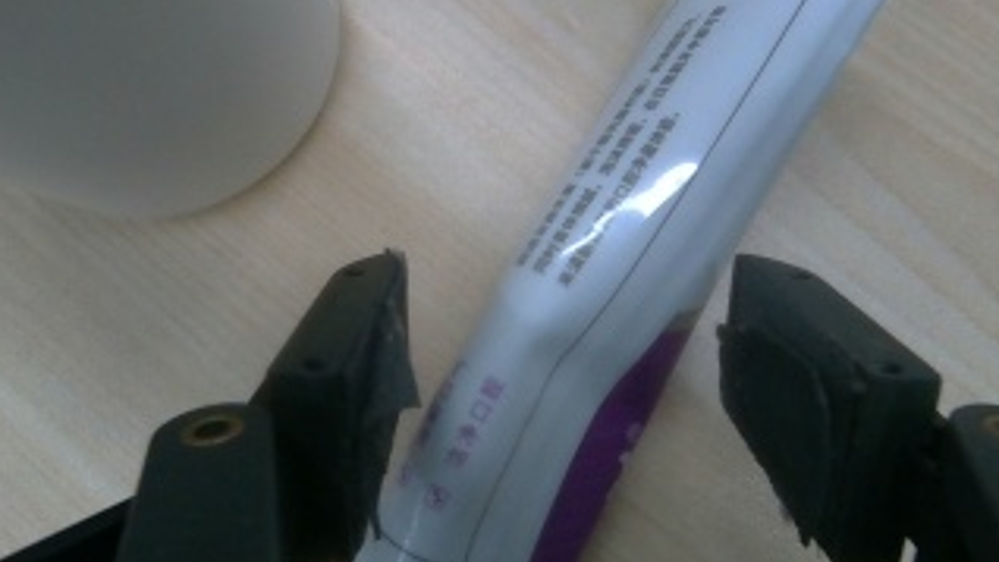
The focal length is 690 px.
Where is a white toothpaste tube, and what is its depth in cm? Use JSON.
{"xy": [494, 497], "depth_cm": 10.0}
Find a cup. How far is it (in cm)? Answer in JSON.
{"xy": [92, 23], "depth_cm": 7.3}
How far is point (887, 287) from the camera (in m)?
0.13
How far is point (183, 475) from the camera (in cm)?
5.8
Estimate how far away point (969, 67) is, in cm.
13.7
